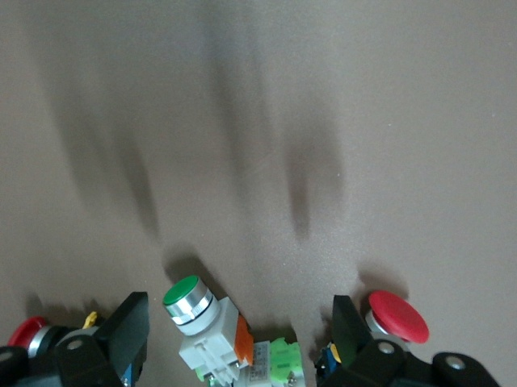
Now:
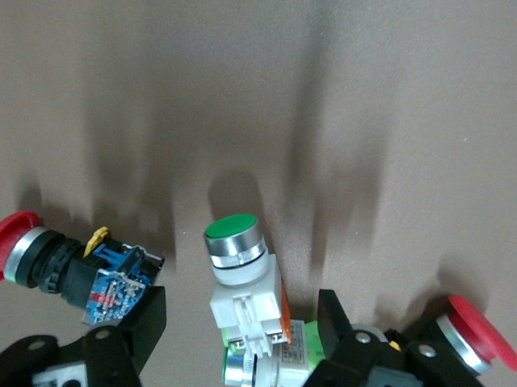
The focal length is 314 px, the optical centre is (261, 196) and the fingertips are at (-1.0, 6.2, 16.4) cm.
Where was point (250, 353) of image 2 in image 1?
[223, 381]
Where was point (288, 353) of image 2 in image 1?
[255, 372]
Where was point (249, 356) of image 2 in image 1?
[223, 383]
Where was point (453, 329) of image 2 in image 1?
[375, 322]
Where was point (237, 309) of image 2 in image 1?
[200, 352]
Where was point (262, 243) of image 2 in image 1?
[208, 293]
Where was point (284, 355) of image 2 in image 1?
[252, 375]
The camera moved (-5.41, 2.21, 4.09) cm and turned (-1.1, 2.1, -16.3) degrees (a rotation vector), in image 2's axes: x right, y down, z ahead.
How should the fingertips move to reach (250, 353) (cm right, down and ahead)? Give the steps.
Same point in image 1: (223, 381)
Lens distortion: small
With the camera's turn undone = (223, 381) rotated by (1.1, -2.1, 16.3) degrees = (162, 355)
Disparity in x = 162 - 250 = -88 px
Pixels from centre = 162 - 261 = -99 px
Depth = (focal length * move right - pixels from centre * move ahead) / disparity = (314 * (-5.41) - (-99) * 4.09) / (-88) = (-1698.74 - (-404.91)) / (-88) = -1293.83 / (-88) = 14.7 cm
Right of the camera = (x - centre x) * depth / focal length = (250 - 261) * 14.7 / 314 = -0.5 cm
Down from the camera = (y - centre y) * depth / focal length = (353 - 196) * 14.7 / 314 = 7.4 cm
Offset = (right, down, depth) - fingertips = (-0.5, 7.4, 14.7) - (-1.0, 6.2, 16.4) = (0.5, 1.2, -1.7) cm
If I closed now, would that point be between the fingertips? maybe
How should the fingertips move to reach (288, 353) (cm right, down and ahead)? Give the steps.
Same point in image 1: (255, 372)
Lens distortion: small
With the camera's turn undone = (255, 372) rotated by (1.1, -2.1, 16.3) degrees = (196, 355)
Disparity in x = 196 - 288 = -92 px
Pixels from centre = 196 - 261 = -65 px
Depth = (focal length * move right - pixels from centre * move ahead) / disparity = (314 * (-5.41) - (-65) * 4.09) / (-92) = (-1698.74 - (-265.85)) / (-92) = -1432.89 / (-92) = 15.6 cm
Right of the camera = (x - centre x) * depth / focal length = (288 - 261) * 15.6 / 314 = 1.3 cm
Down from the camera = (y - centre y) * depth / focal length = (353 - 196) * 15.6 / 314 = 7.8 cm
Offset = (right, down, depth) - fingertips = (1.3, 7.8, 15.6) - (-1.0, 6.2, 16.4) = (2.3, 1.6, -0.8) cm
If I closed now, would that point be between the fingertips? maybe
